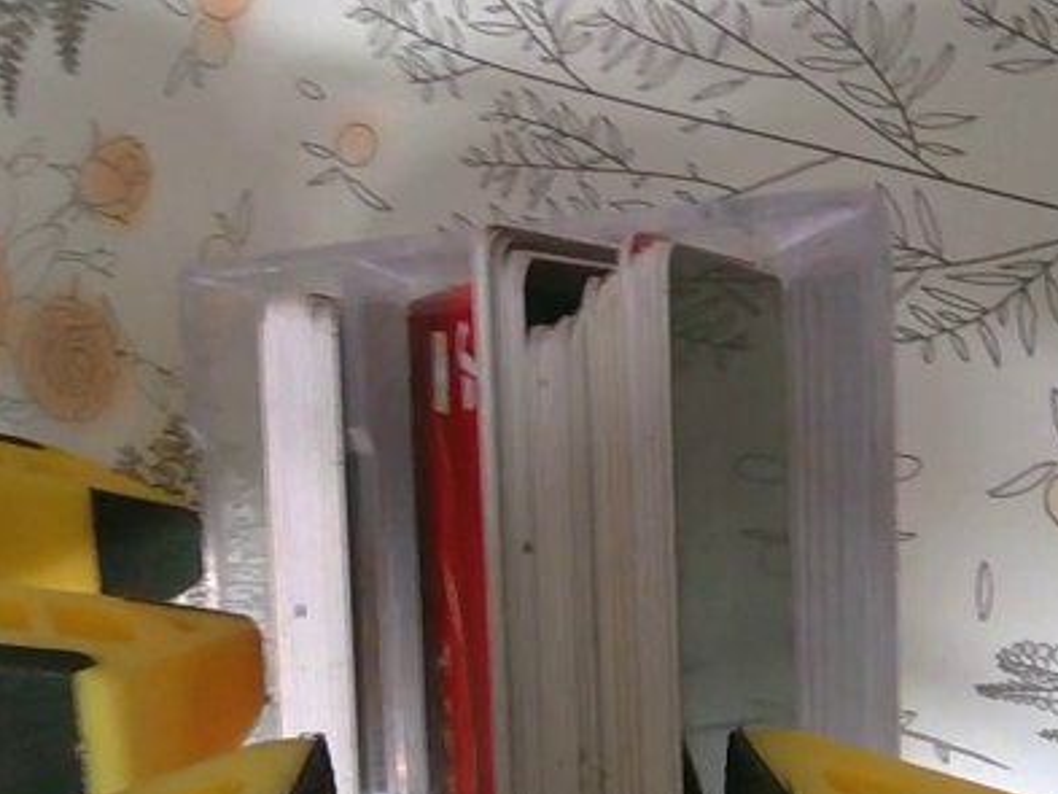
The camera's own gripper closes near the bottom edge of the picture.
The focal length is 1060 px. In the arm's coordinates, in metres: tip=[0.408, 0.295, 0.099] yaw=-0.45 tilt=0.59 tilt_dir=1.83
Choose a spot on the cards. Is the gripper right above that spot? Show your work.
Cards: pixel (566, 628)
Where the gripper would land: (550, 766)
Offset right in the picture ≈ 0.002 m
Offset up in the picture ≈ 0.013 m
Picture right, in the arm's axes = (cos(yaw), sin(yaw)) = (cos(-0.45), sin(-0.45)) = (0.900, -0.435)
Picture up, in the arm's axes = (-sin(yaw), cos(yaw)) = (0.435, 0.900)
Move = offset right × picture right + offset up × picture up = 0.002 × (0.900, -0.435) + 0.013 × (0.435, 0.900) = (0.007, 0.011) m
Goal = tip + move = (0.408, 0.295) + (0.007, 0.011) = (0.415, 0.306) m
Distance to move = √(0.007² + 0.011²) = 0.013 m
Lined up (within 0.02 m)? 0.013 < 0.02, so yes
